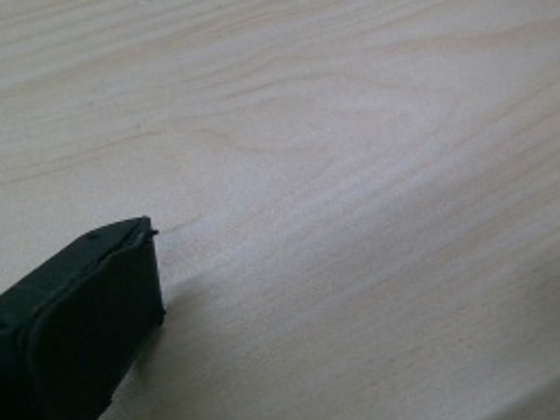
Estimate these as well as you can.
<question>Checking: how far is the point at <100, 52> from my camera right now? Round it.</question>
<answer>Around 14cm</answer>
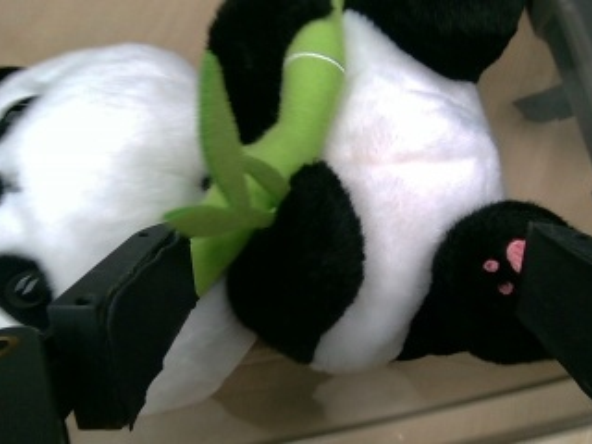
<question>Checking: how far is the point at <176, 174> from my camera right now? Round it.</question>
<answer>Around 12cm</answer>
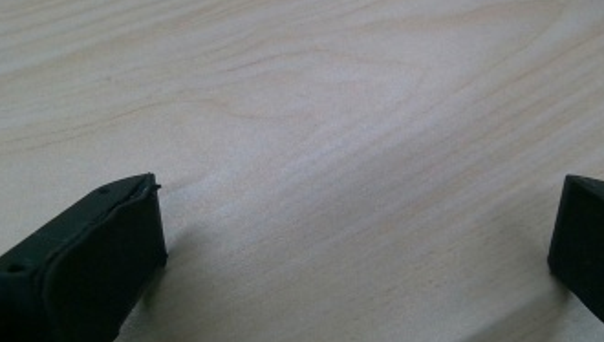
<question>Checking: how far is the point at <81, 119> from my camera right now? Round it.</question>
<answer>Around 12cm</answer>
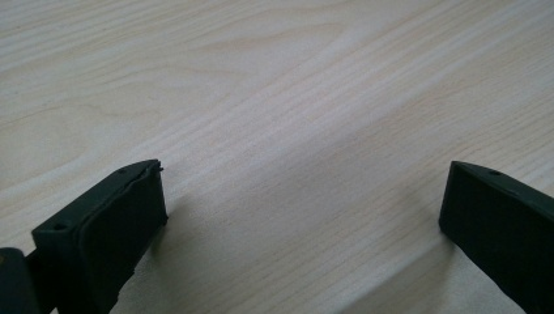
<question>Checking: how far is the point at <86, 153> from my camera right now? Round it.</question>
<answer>Around 11cm</answer>
